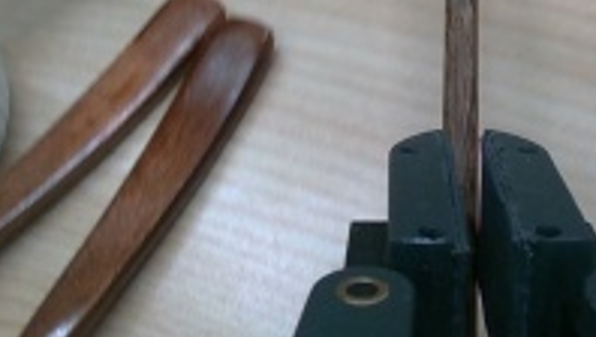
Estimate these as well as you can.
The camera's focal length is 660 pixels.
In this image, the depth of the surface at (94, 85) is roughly 0.16 metres.
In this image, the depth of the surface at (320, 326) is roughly 0.06 metres.
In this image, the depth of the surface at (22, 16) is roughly 0.18 metres.
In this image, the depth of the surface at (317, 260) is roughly 0.13 metres.
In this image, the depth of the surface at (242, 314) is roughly 0.13 metres.
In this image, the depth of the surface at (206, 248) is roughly 0.14 metres.
